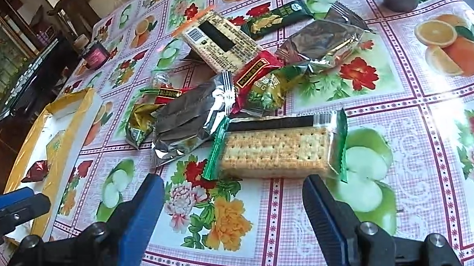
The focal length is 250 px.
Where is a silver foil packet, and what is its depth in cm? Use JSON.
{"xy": [189, 120], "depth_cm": 23.7}
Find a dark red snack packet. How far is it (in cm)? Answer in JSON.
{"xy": [37, 171], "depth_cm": 33.0}
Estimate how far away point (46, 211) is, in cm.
17.0
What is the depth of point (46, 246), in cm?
6.3
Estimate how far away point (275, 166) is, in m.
0.174
